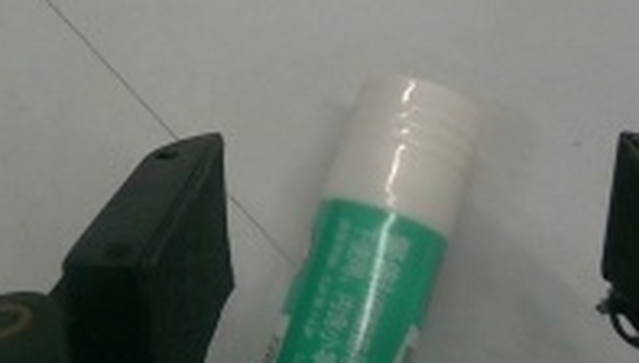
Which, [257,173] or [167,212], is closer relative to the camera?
[167,212]

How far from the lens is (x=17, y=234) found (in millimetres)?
158

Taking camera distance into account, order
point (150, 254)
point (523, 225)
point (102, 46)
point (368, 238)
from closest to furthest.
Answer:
point (150, 254) → point (368, 238) → point (523, 225) → point (102, 46)

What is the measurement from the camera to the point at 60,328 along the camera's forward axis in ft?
0.22

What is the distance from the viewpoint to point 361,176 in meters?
0.12

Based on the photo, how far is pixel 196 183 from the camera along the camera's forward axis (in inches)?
3.44

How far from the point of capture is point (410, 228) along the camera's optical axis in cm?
12.2

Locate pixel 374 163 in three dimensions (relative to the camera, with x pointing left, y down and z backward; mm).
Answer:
(-10, -3, -126)

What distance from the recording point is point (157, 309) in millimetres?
73

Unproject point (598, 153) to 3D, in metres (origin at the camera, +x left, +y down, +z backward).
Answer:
(-0.059, -0.006, -0.146)

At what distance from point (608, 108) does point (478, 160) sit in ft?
0.10

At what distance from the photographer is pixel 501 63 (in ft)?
0.50

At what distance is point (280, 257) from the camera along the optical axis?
0.15 meters

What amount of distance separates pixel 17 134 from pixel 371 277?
9.3 centimetres

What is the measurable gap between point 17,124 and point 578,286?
0.421 ft

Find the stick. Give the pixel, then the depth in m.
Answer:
(358, 354), 0.117 m

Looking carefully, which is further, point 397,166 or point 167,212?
point 397,166

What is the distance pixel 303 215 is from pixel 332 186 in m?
0.02
